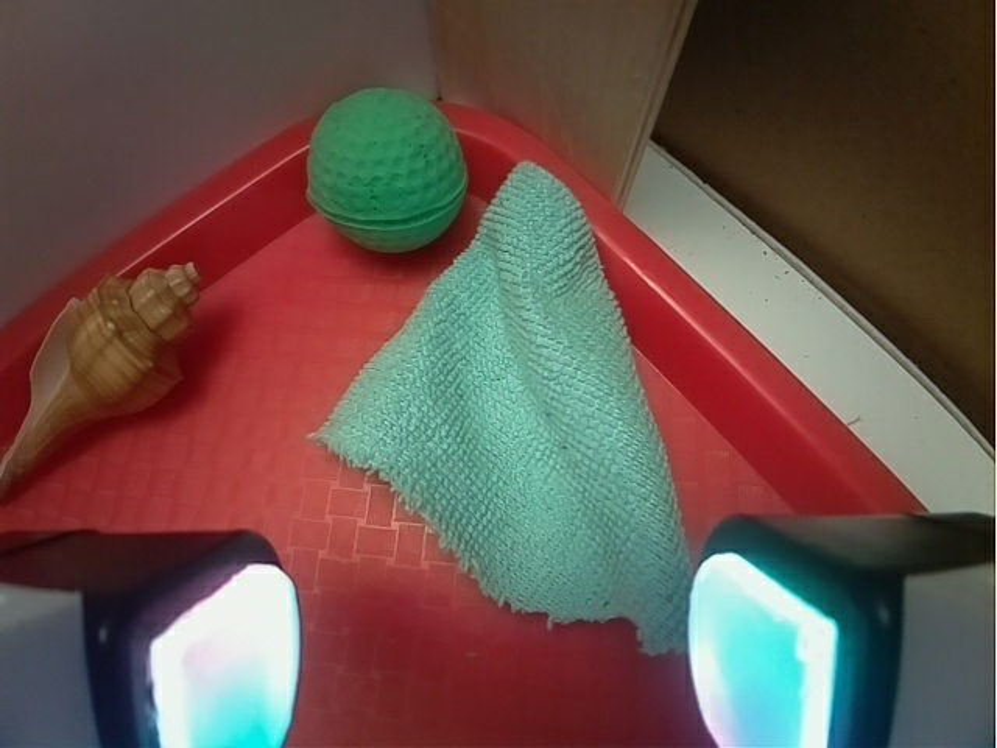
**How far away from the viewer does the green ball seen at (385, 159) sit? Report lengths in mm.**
121

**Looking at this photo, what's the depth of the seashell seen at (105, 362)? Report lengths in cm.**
11.3

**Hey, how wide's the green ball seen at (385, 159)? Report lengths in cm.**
3.9

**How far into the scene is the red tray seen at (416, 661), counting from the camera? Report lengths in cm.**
11.2

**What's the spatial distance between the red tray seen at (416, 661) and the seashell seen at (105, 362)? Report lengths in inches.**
3.9

